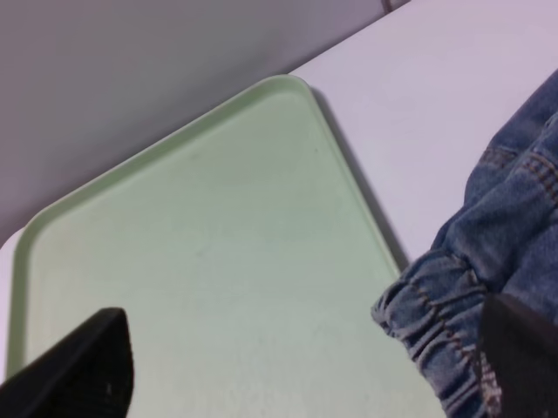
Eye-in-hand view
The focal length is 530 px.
How far away from the viewer does pixel column 523, row 58 sit? Tell me briefly.
It's roughly 344 mm from the lens.

Could you estimate how far pixel column 17, row 51 is from the camera? Tell me briefly.
Roughly 391 mm.

quick q: pixel column 237, row 400 farther from cam than pixel column 328, row 225? True or false?
false

